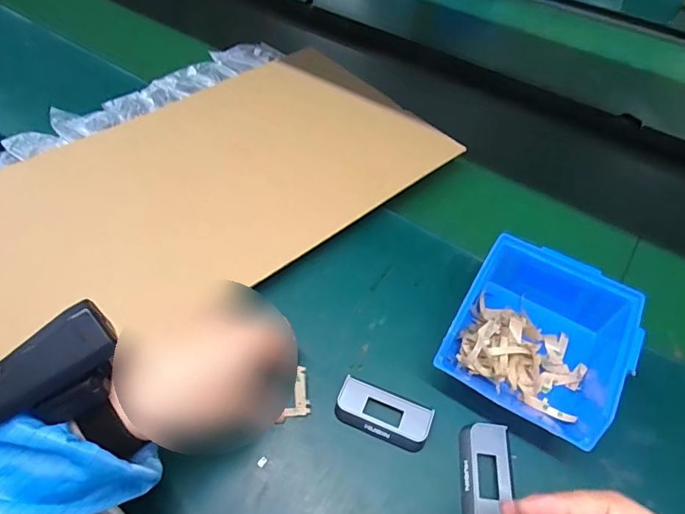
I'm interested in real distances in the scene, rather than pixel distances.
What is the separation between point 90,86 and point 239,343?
0.490m

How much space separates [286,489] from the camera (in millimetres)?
326

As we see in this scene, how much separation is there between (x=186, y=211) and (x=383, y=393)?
361 mm

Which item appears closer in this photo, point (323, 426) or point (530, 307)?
point (323, 426)

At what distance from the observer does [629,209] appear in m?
0.724

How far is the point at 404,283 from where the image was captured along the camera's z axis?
1.411ft

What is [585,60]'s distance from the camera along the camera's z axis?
74.5 centimetres

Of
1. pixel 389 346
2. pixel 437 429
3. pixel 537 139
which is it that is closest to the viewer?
pixel 437 429

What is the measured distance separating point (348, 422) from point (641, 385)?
25.0 centimetres

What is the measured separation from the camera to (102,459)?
24.2 centimetres

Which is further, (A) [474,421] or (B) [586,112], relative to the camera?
(B) [586,112]

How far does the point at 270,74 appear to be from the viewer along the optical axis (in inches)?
23.53

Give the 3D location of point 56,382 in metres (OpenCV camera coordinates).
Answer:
(-0.149, 0.066, 0.233)

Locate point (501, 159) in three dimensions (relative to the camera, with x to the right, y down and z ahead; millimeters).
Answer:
(299, -183, 836)

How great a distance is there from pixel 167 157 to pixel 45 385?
385 millimetres

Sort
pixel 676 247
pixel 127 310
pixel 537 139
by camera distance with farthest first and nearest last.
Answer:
pixel 537 139, pixel 676 247, pixel 127 310

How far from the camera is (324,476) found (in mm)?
331

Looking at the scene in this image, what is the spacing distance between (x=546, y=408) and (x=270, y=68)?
516 millimetres

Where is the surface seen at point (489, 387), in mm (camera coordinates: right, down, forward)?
(119, 106, 362)

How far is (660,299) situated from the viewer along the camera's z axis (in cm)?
44.3

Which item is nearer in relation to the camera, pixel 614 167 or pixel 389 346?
pixel 389 346

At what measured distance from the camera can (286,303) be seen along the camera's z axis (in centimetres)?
40.4

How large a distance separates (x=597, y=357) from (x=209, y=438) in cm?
32.5
